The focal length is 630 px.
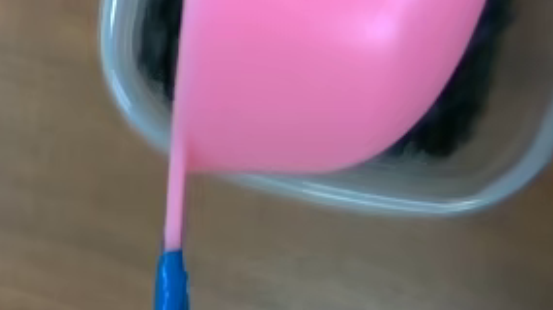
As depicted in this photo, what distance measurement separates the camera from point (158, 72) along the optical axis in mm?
211

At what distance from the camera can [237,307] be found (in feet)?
0.999

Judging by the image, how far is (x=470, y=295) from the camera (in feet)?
1.068

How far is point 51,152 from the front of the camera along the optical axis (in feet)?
0.889

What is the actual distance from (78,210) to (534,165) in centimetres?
18.5

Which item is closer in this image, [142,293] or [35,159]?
[35,159]

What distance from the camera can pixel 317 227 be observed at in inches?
11.91

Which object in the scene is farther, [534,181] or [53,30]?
[534,181]

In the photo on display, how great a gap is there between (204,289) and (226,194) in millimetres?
48

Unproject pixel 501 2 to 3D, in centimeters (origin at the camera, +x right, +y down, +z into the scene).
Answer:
(8.0, -5.5, 24.1)

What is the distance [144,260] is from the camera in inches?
11.44

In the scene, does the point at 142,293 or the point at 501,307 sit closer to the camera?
the point at 142,293

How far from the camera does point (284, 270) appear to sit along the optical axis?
0.304 meters

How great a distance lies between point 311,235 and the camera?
0.303m

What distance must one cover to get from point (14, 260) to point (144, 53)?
0.443 feet

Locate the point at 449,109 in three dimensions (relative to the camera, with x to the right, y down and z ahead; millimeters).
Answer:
(63, -17, 246)

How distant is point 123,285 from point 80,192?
50 millimetres

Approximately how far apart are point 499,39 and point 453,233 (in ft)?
0.352

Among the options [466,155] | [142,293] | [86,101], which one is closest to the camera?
[466,155]

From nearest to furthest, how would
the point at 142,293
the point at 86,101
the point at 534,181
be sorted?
the point at 86,101, the point at 142,293, the point at 534,181

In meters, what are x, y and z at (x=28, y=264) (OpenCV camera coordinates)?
(-0.116, 0.051, 0.281)

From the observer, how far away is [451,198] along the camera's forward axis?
230 millimetres

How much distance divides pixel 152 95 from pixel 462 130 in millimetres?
116
